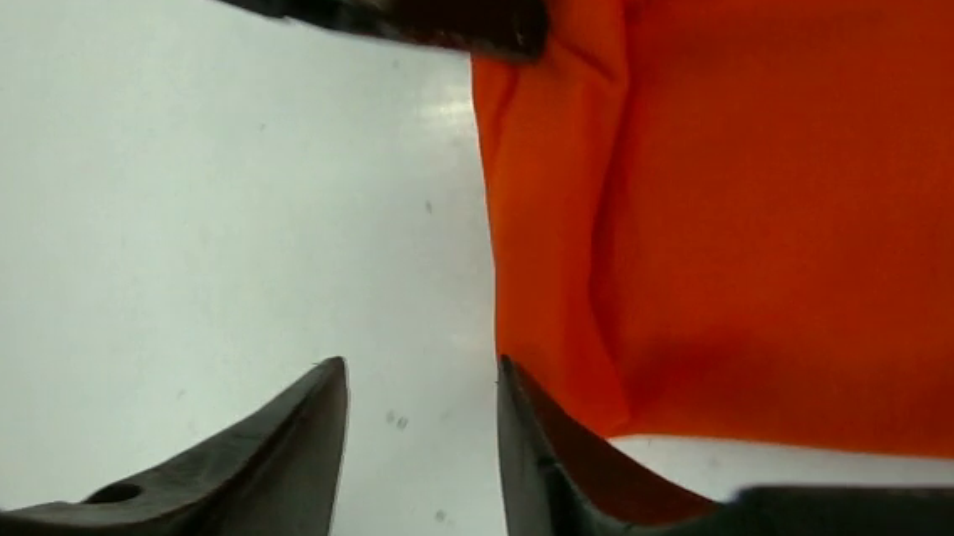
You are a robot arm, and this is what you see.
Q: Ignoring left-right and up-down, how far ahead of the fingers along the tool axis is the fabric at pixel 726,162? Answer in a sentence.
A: Moving straight along its axis, the tool tip reaches the level of the fabric at pixel 726,162 after 6.6 cm.
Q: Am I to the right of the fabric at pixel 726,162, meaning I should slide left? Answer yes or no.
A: no
